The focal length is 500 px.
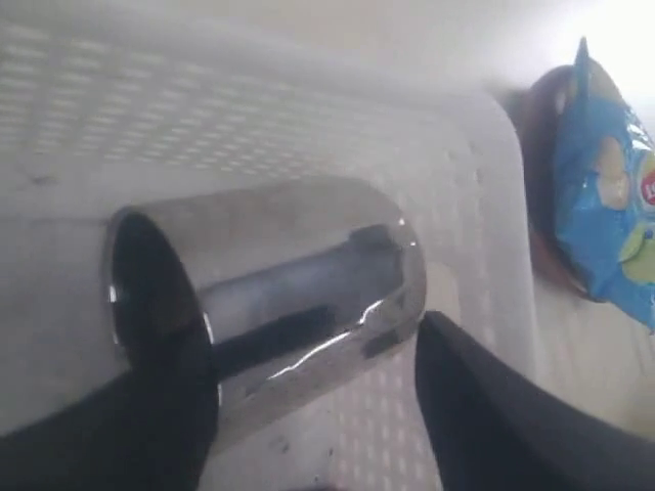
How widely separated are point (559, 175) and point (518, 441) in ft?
0.75

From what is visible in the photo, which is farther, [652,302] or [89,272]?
[652,302]

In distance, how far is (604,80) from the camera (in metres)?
0.29

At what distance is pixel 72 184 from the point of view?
0.580 ft

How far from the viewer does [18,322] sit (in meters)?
0.16

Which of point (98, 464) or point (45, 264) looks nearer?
point (98, 464)

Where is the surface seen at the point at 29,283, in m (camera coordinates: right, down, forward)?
(-0.097, 0.020, 0.166)

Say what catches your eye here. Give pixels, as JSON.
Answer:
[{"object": "steel cup", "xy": [298, 277]}]

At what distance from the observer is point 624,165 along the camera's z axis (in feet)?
0.83

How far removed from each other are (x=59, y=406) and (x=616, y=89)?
0.31m

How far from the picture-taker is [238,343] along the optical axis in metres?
0.12

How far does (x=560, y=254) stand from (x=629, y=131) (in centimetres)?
7.4

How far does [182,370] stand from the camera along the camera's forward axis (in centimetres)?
8.8

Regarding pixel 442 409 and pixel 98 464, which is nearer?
pixel 98 464

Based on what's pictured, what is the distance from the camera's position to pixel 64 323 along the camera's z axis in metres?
0.17

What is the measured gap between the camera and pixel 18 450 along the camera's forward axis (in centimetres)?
6.1

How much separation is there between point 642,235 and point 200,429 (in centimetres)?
27.8

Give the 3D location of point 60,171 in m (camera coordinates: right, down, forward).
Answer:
(-0.091, -0.018, 0.175)
